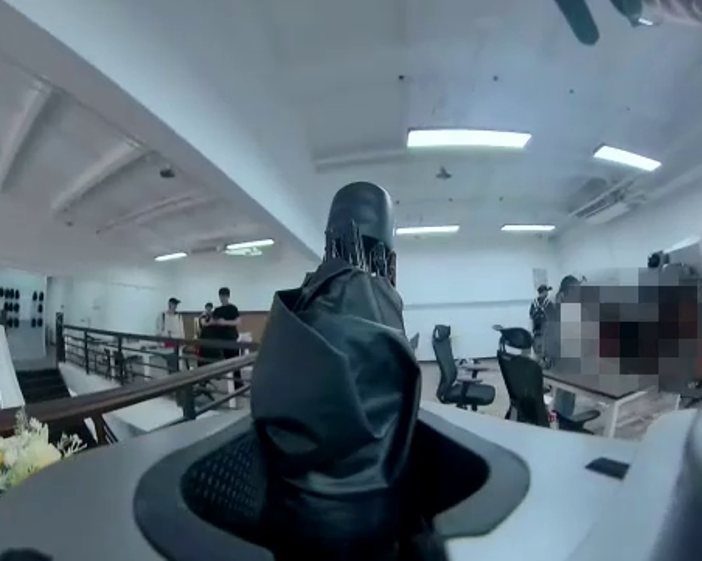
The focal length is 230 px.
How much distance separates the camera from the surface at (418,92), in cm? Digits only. 233.2
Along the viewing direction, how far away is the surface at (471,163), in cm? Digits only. 354.0
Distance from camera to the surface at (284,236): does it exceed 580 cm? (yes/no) No.
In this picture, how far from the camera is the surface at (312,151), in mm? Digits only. 3307
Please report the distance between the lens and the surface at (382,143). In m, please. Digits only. 3.221
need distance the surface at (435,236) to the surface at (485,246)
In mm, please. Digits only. 1409
